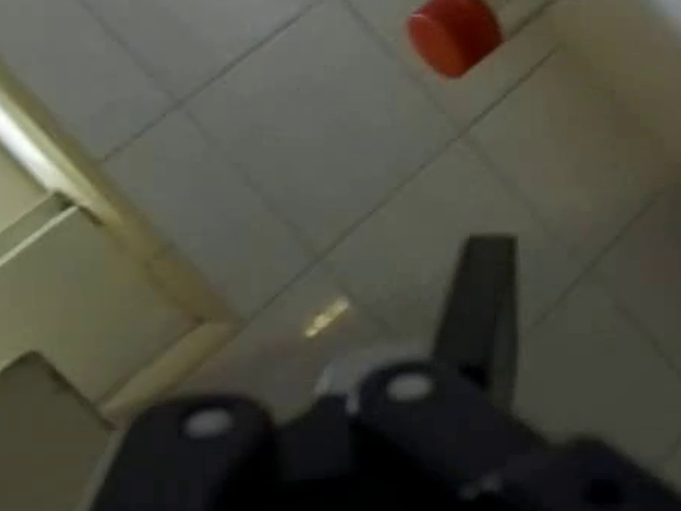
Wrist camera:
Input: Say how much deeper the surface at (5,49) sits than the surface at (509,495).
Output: around 505 mm
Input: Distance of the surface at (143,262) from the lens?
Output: around 596 mm
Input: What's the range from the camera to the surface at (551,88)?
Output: around 651 mm
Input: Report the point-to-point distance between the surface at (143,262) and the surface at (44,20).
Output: around 132 mm
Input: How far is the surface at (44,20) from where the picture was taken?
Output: around 604 mm
